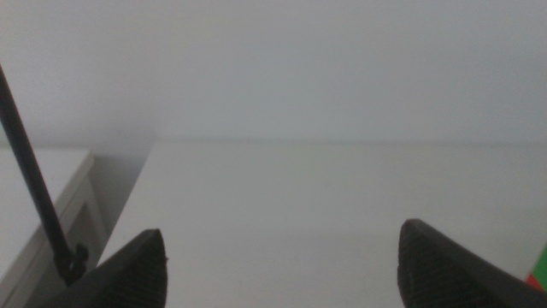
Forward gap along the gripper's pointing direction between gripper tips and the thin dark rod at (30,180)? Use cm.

29.2cm.

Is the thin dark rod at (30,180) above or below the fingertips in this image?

Above.

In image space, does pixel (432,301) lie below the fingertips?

Yes.

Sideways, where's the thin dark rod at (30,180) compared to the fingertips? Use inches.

Left 10.7in.

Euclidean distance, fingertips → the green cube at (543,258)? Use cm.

37.7cm.

